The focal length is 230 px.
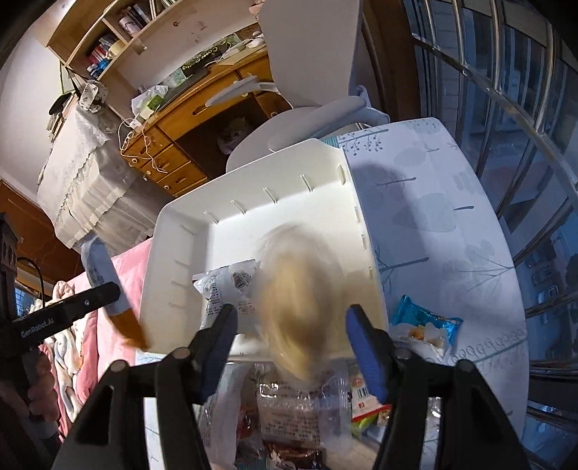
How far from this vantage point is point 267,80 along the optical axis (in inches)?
30.58

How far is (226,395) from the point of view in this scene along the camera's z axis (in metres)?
0.204

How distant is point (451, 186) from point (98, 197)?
1719 millimetres

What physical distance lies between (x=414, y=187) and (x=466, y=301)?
0.537 ft

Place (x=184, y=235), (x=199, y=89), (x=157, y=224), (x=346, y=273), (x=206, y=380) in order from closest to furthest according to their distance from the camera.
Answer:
(x=206, y=380)
(x=346, y=273)
(x=157, y=224)
(x=184, y=235)
(x=199, y=89)

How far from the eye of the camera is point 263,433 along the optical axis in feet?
0.568

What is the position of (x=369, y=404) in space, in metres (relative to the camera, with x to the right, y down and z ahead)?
(0.070, 0.144, 0.147)

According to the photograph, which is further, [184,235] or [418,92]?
[418,92]

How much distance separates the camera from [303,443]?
0.147 meters

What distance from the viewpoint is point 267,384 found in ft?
0.650

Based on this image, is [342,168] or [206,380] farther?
[342,168]

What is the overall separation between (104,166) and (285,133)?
1.264 meters

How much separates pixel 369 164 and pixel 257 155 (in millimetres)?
532

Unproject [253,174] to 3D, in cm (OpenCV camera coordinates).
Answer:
(-4.9, -8.5, 31.0)

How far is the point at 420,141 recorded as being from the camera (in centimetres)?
30.1

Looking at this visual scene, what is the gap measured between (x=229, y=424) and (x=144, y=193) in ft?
4.802

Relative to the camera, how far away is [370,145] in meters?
0.338

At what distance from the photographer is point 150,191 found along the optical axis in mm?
1285

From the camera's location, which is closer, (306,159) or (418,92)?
(306,159)

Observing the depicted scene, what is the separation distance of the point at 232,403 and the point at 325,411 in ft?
0.366

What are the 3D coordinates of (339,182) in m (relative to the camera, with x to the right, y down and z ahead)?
(0.072, -0.076, 0.320)

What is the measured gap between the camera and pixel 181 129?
959 mm

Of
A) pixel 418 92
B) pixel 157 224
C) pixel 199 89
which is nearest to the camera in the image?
pixel 157 224
